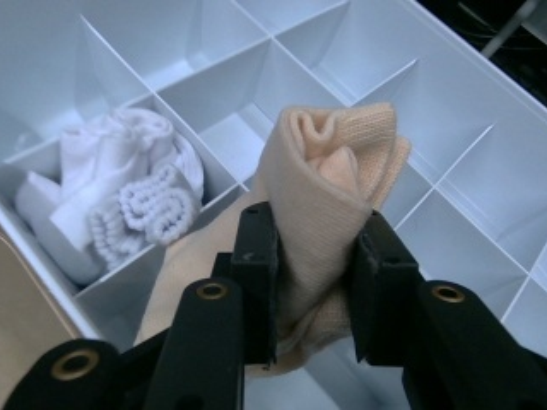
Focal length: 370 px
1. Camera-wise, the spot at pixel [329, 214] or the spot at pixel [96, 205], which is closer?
The spot at pixel [329, 214].
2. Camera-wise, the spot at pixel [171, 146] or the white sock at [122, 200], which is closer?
The white sock at [122, 200].
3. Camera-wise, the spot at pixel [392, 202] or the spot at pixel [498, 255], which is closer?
The spot at pixel [498, 255].
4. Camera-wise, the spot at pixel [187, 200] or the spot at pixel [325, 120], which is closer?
The spot at pixel [325, 120].
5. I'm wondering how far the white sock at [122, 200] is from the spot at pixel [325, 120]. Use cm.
8.9 centimeters.
